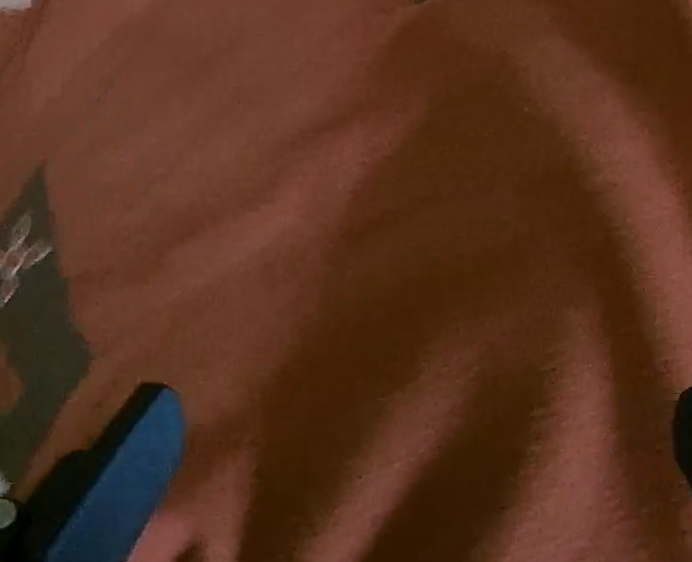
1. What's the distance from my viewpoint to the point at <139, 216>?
The camera's distance to the point at <139, 216> comes out to 28.9 centimetres.
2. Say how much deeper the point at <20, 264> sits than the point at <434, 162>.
In this image, the point at <20, 264> is behind the point at <434, 162> by roughly 9.5 centimetres.
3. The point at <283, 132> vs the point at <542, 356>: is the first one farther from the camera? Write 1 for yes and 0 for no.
1
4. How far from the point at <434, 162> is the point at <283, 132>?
A straight line from the point at <283, 132> to the point at <434, 162> would be 8.3 centimetres long.
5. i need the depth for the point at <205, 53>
Measured from the camera, the point at <205, 53> is 31.7 centimetres away.
